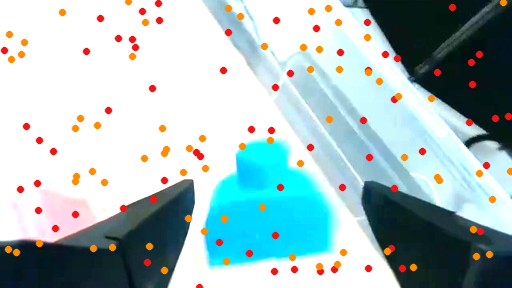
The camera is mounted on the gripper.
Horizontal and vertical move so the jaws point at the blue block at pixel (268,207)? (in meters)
left by 0.006 m, then down by 0.008 m
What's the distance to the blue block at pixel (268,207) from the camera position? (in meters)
0.109 m
